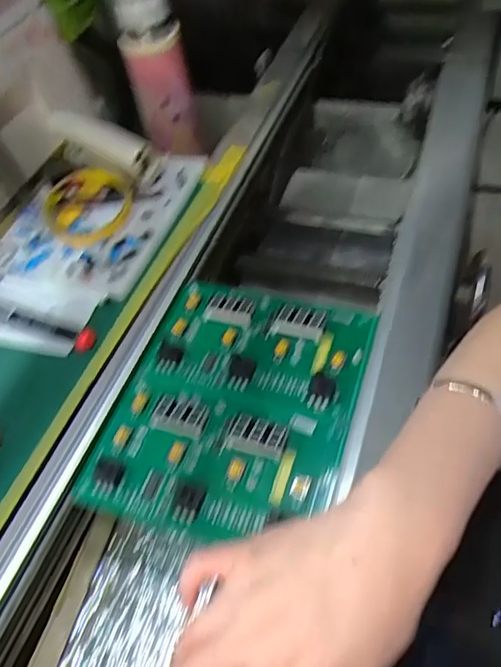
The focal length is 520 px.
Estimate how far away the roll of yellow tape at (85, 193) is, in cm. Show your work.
Edge pixels: (43, 206), (132, 206)
Physical size ≈ 8.5 cm
Size in pixels = 132 − 43 = 89 px
Distance from the camera = focal length × physical size / size in pixels = 520 × 8.5 / 89 = 49.7 cm
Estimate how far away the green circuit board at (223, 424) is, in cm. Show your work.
Edge pixels: (258, 288), (194, 534)
Physical size ≈ 18.3 cm
Size in pixels = √((258 − 194)² + (534 − 288)²) = 254 px
Distance from the camera = focal length × physical size / size in pixels = 520 × 18.3 / 254 = 37.5 cm
